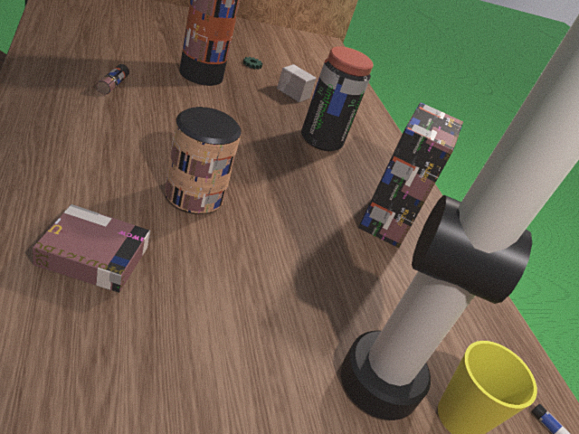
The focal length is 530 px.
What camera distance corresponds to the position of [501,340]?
62.0cm

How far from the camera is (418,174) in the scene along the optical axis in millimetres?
636

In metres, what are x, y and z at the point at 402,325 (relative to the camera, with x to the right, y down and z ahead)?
(0.097, 0.094, 0.450)

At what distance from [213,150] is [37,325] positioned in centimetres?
24.4

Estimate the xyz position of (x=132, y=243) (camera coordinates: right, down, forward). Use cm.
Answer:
(-16.0, 2.7, 54.3)

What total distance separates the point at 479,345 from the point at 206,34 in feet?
2.04

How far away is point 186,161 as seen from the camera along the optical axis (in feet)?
1.95

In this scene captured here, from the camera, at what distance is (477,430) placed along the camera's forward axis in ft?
1.59

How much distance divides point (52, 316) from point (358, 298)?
32.1 cm

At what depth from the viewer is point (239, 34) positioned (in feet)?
3.63

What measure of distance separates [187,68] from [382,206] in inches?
16.78

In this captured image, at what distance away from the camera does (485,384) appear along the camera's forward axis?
0.52 metres

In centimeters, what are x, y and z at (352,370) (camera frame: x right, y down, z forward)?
(5.9, 14.4, 49.1)

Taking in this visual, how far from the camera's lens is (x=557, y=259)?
2088 mm

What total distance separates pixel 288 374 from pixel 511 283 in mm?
230

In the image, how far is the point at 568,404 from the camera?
57.1 centimetres

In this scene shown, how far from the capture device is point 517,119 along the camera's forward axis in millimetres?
334
